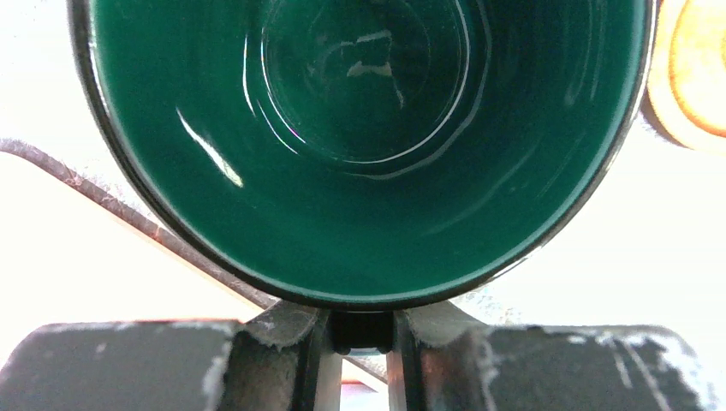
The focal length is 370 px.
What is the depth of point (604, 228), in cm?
20.3
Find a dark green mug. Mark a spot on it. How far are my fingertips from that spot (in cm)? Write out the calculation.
Where the fingertips would meet: pixel (363, 253), depth: about 14.9 cm
Dark green mug: pixel (366, 143), depth: about 14.1 cm
Forward = object depth - fingertip depth = 14.1 - 14.9 = -0.8 cm
Right of the fingertips: about 0.1 cm
Down from the fingertips: about -4.3 cm
Straight-line distance = sqrt(forward^2 + right^2 + down^2) = sqrt((-0.8)^2 + 0.1^2 + (-4.3)^2) = 4.4 cm
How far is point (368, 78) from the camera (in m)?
0.137
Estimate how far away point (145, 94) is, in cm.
8.3
